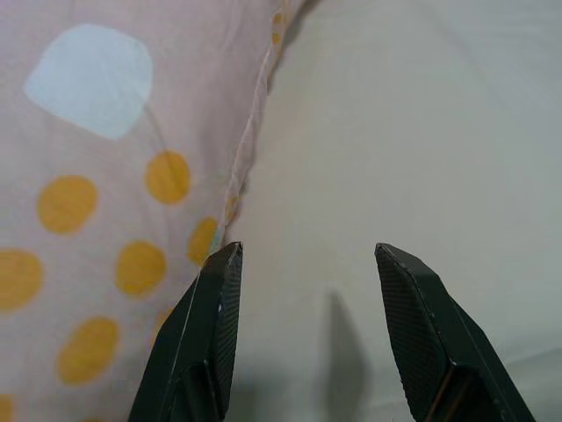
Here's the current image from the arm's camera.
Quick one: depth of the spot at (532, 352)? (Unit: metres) approx. 0.160 m
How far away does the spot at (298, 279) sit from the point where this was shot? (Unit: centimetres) approx. 17.9 cm
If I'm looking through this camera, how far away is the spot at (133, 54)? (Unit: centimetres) approx. 12.2 cm
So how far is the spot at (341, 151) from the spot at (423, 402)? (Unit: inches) approx. 7.0 in
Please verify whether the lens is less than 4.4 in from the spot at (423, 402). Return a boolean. true
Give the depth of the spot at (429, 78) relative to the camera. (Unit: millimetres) approx. 285 mm
